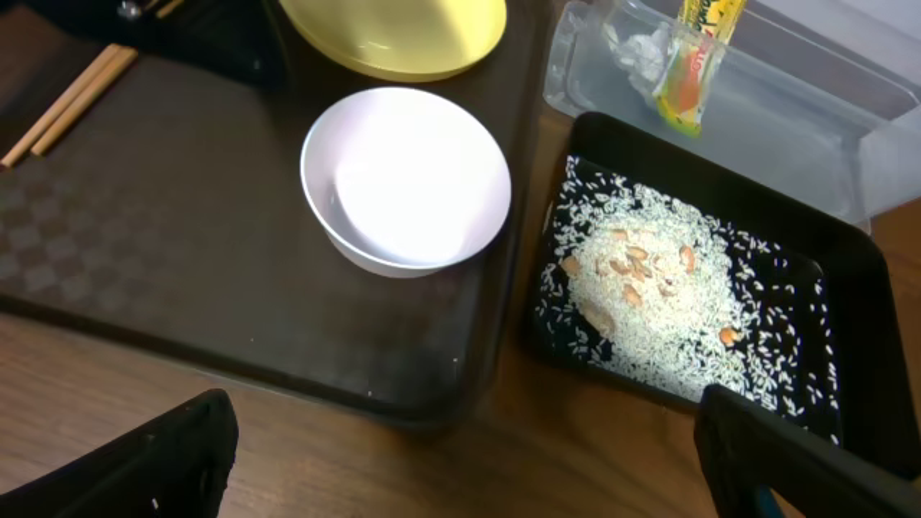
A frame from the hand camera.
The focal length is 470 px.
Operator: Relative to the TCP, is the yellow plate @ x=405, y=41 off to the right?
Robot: Nope
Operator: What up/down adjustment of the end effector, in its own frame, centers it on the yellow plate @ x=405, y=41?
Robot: Up: 7.3 cm
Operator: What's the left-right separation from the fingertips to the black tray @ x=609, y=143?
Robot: Right: 11.5 cm
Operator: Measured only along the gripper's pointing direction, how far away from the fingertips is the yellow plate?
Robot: Roughly 33.0 cm
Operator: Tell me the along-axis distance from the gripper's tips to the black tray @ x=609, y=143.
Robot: Roughly 29.0 cm
